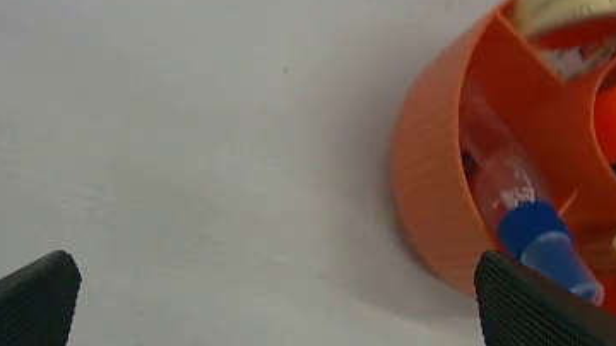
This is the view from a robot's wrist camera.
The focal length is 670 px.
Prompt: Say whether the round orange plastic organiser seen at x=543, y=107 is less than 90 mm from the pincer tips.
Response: No.

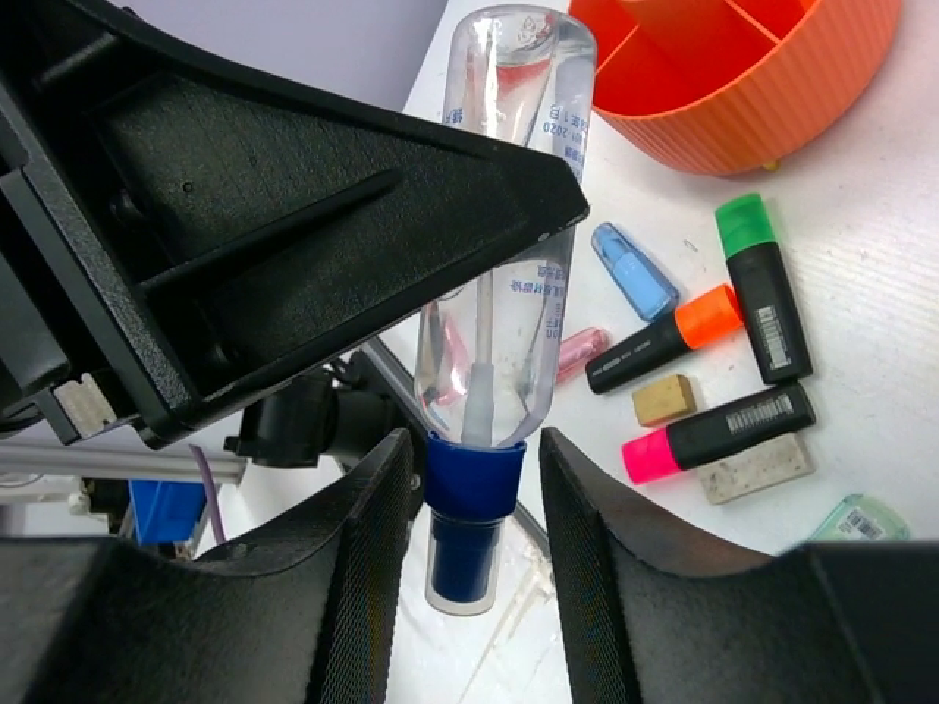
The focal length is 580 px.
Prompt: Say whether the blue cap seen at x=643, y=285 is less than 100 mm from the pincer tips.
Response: No.

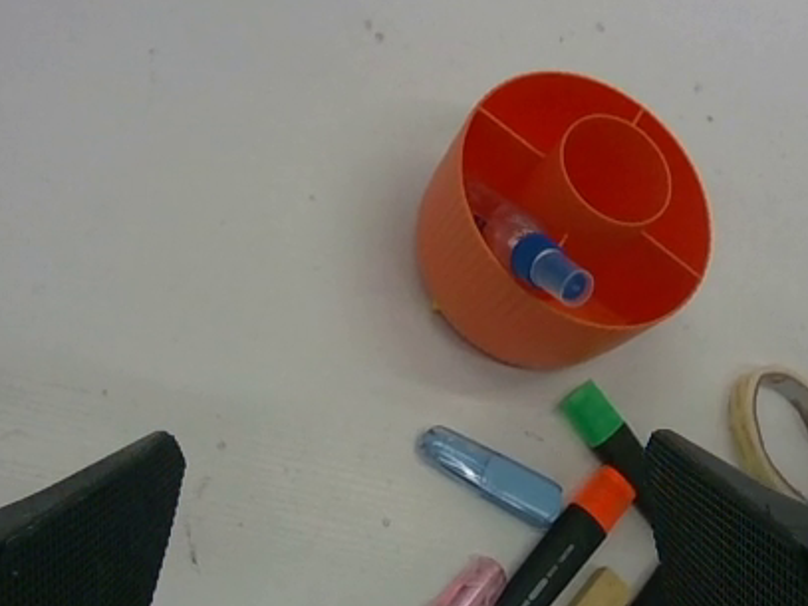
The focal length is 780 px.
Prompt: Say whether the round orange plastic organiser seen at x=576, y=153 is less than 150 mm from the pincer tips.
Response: No.

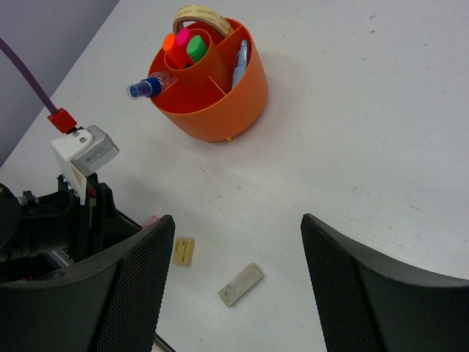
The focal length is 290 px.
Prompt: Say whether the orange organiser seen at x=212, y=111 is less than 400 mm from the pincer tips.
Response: Yes.

